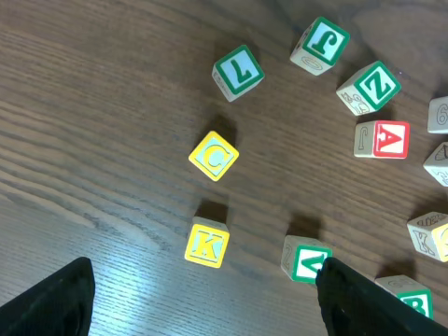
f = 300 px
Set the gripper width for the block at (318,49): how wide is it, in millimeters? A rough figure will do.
34 millimetres.

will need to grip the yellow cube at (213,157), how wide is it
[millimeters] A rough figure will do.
29 millimetres.

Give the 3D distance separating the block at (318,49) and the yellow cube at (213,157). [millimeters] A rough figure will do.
119 millimetres.

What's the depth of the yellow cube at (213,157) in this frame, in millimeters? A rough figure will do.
239 millimetres.

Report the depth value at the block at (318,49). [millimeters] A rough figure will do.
239 millimetres.

